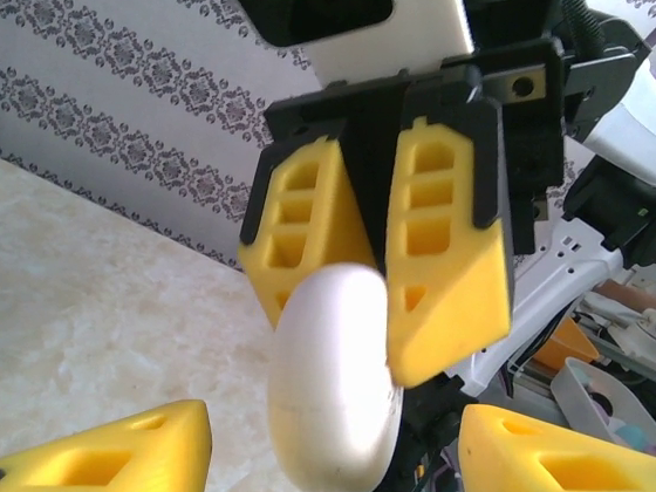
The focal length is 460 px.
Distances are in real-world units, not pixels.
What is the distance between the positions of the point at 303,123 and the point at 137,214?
698 mm

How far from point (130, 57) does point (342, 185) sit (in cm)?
66.9

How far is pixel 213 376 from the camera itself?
0.518 m

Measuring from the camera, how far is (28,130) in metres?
0.736

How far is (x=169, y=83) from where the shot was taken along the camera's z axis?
690 mm

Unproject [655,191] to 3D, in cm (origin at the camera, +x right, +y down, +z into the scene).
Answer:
(27.2, -4.5, 37.8)

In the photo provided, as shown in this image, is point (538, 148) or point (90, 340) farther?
point (90, 340)

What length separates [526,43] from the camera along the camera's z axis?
0.135 metres

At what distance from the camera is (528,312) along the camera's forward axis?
423mm

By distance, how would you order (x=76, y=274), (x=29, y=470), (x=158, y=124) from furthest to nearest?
1. (x=158, y=124)
2. (x=76, y=274)
3. (x=29, y=470)

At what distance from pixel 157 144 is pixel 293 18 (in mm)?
656

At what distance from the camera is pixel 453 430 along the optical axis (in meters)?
0.456

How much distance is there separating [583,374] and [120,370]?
79.2 cm

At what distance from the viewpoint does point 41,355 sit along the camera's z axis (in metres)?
0.437

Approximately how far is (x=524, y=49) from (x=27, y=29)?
0.777 meters

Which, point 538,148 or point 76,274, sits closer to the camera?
point 538,148

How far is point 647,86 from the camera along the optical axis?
0.293 m

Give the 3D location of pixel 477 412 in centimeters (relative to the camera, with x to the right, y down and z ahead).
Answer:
(2.7, 3.1, 8.3)

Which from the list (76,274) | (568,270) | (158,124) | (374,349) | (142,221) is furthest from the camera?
(142,221)

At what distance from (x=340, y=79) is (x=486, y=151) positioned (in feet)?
0.212

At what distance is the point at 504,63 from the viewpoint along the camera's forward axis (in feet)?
0.447

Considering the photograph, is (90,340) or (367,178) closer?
(367,178)

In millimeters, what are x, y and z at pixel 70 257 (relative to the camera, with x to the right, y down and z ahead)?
(-319, 14, 571)
